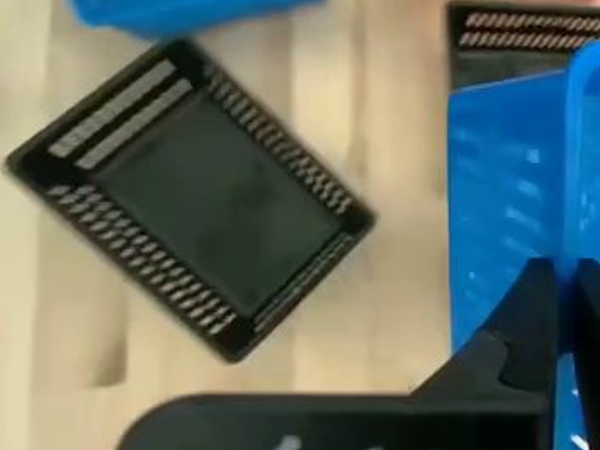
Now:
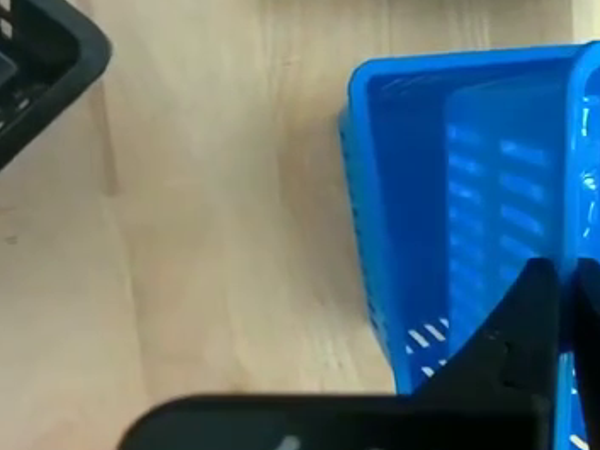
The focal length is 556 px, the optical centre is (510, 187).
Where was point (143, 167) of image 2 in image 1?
[380, 262]
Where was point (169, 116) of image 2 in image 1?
[392, 239]
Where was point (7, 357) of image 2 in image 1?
[323, 343]
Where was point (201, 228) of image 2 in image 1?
[401, 293]
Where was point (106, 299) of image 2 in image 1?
[360, 323]
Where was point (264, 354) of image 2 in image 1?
[425, 362]
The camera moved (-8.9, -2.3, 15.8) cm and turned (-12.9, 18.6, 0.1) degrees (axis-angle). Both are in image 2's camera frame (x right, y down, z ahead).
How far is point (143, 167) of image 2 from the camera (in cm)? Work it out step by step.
Match in image 1: (380, 262)
Lens distortion: small
With the camera's turn undone = (380, 262) rotated by (12.9, -18.6, -0.1) degrees = (167, 137)
Disparity in y = 137 − 167 = -30 px
Pixels from centre = 137 − 187 = -50 px
Depth = (focal length × move down − pixels from centre × move ahead) / disparity = (556 × (-2.3) − (-50) × 15.8) / (-30) = (-1278.8 − (-790)) / (-30) = -488.8 / (-30) = 16.3 cm
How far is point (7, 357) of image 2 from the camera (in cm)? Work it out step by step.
Match in image 1: (323, 343)
Lens distortion: too large to triangulate
Estimated depth ≈ 15.2 cm
